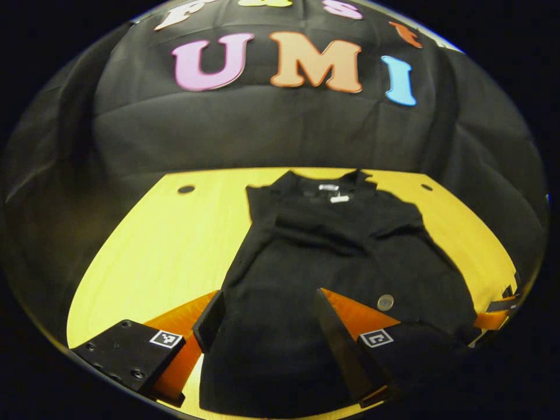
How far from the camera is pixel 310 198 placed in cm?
43.0

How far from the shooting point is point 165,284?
0.20 metres

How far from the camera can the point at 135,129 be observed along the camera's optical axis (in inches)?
19.83

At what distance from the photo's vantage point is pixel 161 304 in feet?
0.57

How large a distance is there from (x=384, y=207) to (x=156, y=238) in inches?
19.05

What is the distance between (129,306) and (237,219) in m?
0.27

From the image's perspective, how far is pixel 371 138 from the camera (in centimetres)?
61.5

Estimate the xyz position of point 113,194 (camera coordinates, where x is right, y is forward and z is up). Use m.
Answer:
(-0.755, 0.584, 0.084)

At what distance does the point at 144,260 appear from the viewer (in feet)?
0.78

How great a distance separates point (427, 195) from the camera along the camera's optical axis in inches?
19.28

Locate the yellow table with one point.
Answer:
[159, 245]

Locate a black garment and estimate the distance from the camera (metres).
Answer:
[340,250], 0.259 metres

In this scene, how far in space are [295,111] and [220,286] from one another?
63.4 centimetres

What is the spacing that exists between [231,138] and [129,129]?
459 mm

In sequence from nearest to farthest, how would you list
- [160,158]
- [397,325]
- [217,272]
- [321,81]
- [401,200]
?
[397,325] → [217,272] → [401,200] → [321,81] → [160,158]

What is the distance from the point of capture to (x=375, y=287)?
0.21m

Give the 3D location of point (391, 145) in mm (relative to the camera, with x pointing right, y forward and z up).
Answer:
(471, 628, 305)

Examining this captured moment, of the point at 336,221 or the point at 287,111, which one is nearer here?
the point at 336,221

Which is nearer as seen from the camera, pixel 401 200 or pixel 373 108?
pixel 401 200
